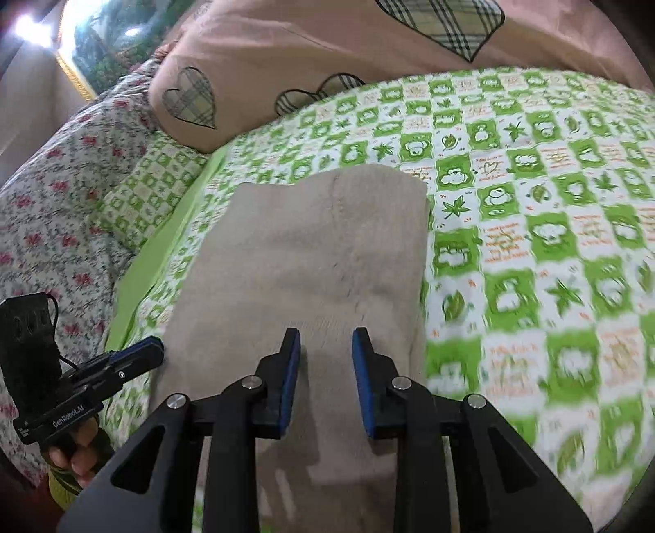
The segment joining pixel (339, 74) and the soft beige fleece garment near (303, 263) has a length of 40.8 centimetres.
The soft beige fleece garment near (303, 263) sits 17.6 centimetres from the camera.
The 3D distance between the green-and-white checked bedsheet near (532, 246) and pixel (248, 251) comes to 22.8 centimetres.
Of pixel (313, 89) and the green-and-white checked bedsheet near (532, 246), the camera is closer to the green-and-white checked bedsheet near (532, 246).
